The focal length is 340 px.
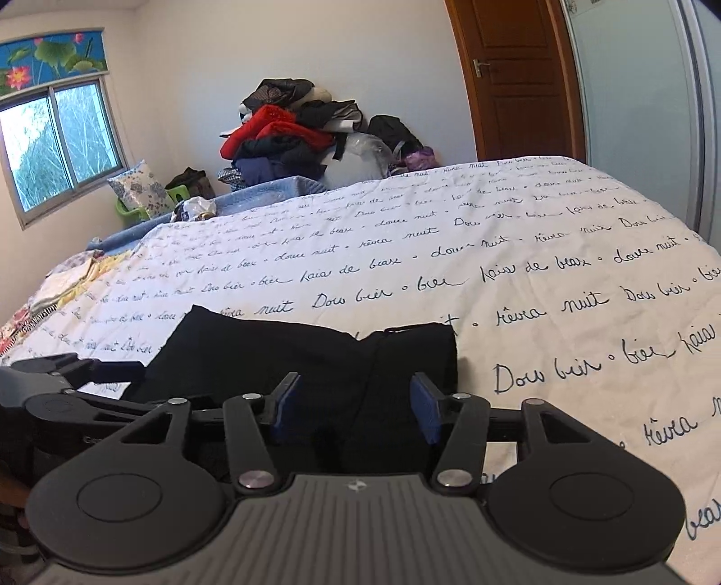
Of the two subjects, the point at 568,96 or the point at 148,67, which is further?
the point at 148,67

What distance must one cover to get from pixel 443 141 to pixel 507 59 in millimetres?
814

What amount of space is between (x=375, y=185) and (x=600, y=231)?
47.7 cm

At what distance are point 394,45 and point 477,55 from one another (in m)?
0.575

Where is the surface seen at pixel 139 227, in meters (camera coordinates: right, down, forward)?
(-1.018, -0.356, 1.313)

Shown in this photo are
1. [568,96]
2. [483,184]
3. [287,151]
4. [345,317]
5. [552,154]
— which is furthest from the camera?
[552,154]

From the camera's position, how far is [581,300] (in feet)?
0.742

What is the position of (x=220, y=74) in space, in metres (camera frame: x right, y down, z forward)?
(-1.100, -1.843, 2.073)

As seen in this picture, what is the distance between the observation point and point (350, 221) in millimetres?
525

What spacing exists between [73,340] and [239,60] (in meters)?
2.543

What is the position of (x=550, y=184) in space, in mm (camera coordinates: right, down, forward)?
(311, -193, 455)

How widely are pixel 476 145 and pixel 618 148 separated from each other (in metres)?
1.455

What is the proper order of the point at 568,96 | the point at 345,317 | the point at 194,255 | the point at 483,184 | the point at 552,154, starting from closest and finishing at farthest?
the point at 345,317
the point at 483,184
the point at 194,255
the point at 568,96
the point at 552,154

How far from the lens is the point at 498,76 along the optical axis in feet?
5.867

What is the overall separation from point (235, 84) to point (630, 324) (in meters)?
2.849

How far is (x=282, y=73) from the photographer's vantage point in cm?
204.3

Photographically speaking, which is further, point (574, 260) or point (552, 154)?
point (552, 154)

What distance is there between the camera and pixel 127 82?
196.0cm

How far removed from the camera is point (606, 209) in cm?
33.3

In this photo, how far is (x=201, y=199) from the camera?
1107 millimetres

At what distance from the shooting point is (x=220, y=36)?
188.5 centimetres

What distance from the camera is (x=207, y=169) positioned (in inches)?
102.05
